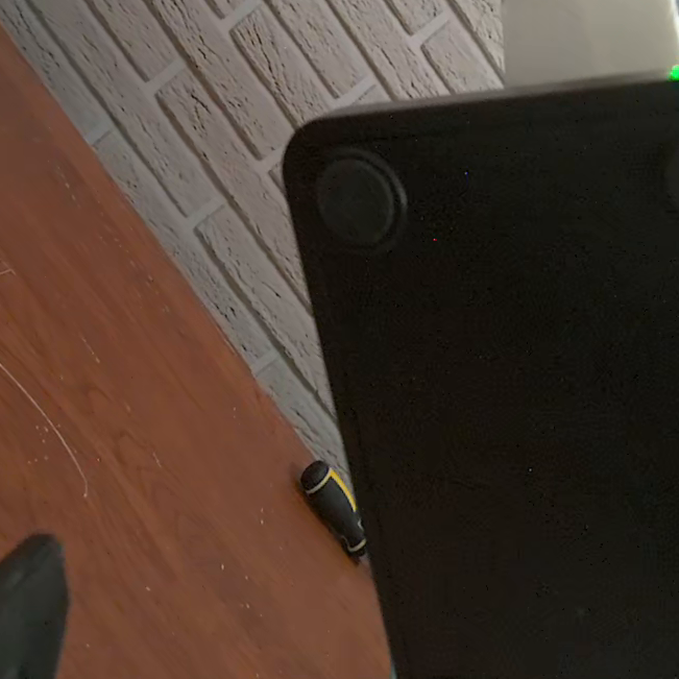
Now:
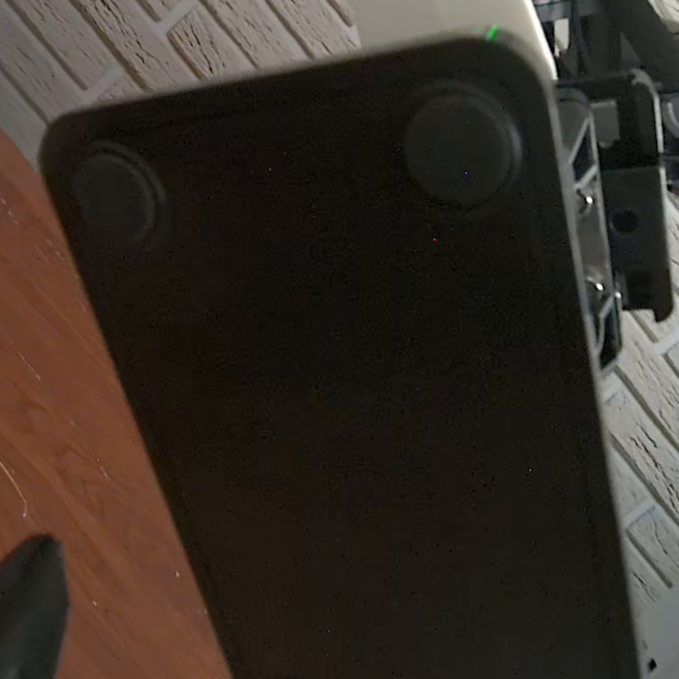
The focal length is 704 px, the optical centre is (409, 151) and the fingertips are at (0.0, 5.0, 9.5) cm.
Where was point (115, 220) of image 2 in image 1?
[353, 224]
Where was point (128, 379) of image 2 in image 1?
[337, 377]
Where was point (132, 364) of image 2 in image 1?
[345, 364]
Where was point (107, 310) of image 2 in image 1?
[331, 310]
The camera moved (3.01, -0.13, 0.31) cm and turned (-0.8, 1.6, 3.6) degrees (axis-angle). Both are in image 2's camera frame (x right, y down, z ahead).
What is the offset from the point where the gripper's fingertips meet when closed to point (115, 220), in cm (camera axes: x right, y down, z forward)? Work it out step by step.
Match in image 1: (353, 224)
Lens distortion: small
Corrected for the turn = (353, 224) rotated by (0.8, -1.6, -3.6) degrees = (338, 218)
Parallax in x = 338 - 115 = 223 px
Pixels from centre = 338 - 409 = -71 px
Depth = (focal length * move right - pixels from centre * move ahead) / parallax = (704 * 3.01 - (-71) * 0.31) / 223 = (2119.04 - (-22.01)) / 223 = 2141.05 / 223 = 9.6 cm
Right of the camera = (x - centre x) * depth / focal length = (115 - 409) * 9.6 / 704 = -4.0 cm
Down from the camera = (y - centre y) * depth / focal length = (220 - 151) * 9.6 / 704 = 0.9 cm
From the fingertips = (right, down, depth) - fingertips = (-4.0, 0.9, 9.6) - (0.0, 5.0, 9.5) = (-4.0, -4.1, 0.1) cm
Would closing now pinch that exact spot? no
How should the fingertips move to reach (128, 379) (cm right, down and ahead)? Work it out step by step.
Match in image 1: (337, 377)
Lens distortion: small
Corrected for the turn = (337, 377) rotated by (0.8, -1.6, -3.6) degrees = (331, 372)
Parallax in x = 331 - 128 = 203 px
Pixels from centre = 331 - 409 = -78 px
Depth = (focal length * move right - pixels from centre * move ahead) / parallax = (704 * 3.01 - (-78) * 0.31) / 203 = (2119.04 - (-24.18)) / 203 = 2143.22 / 203 = 10.6 cm
Right of the camera: about -4.2 cm
Down from the camera: about 3.2 cm
From the fingertips = (right, down, depth) - fingertips = (-4.2, 3.2, 10.6) - (0.0, 5.0, 9.5) = (-4.2, -1.8, 1.1) cm
Would closing now pinch that exact spot? no
